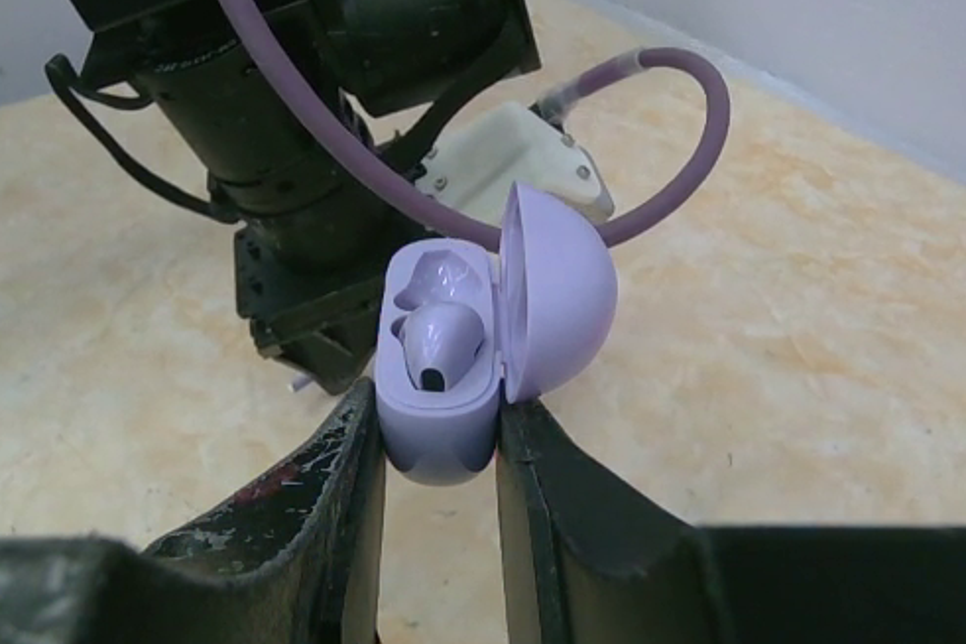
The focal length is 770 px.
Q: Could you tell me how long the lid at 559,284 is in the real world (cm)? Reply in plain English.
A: Estimated 3.2 cm.
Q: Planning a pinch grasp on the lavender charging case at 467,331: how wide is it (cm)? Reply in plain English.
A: Probably around 4.6 cm.
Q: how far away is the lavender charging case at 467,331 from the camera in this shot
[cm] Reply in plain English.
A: 12.4 cm or so.
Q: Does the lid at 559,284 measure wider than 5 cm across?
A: no
